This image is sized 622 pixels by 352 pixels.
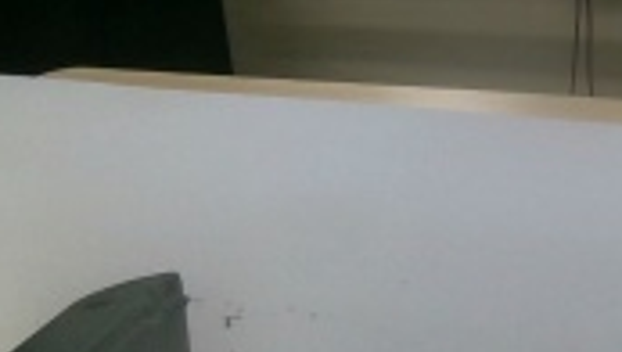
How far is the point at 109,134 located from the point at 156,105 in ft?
0.165

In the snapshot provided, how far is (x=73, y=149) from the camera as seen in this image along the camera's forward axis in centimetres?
46.1

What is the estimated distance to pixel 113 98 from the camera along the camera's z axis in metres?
0.542

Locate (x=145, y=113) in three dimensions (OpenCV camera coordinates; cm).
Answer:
(-9.6, -3.6, 50.4)

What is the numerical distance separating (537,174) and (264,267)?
0.130 meters

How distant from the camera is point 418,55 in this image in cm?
167.2

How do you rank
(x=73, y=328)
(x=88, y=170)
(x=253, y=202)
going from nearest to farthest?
(x=73, y=328)
(x=253, y=202)
(x=88, y=170)

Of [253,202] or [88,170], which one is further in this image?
[88,170]

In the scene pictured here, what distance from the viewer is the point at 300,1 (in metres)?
1.772

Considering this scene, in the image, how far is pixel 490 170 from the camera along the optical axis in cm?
35.0

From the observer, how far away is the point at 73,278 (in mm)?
316

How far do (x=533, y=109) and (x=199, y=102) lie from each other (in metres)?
0.208

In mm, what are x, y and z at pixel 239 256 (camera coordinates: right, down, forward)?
(-26, 32, 312)

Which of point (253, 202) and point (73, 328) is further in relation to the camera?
point (253, 202)

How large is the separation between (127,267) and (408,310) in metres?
0.119

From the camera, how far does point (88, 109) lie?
53.3 cm

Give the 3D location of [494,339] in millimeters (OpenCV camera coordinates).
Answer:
(56, 50, 231)

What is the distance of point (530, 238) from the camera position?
0.937ft

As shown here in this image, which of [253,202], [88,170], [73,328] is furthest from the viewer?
[88,170]

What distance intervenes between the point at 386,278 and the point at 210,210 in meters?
0.108

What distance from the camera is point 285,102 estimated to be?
48.6cm

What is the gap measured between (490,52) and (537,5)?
136 mm
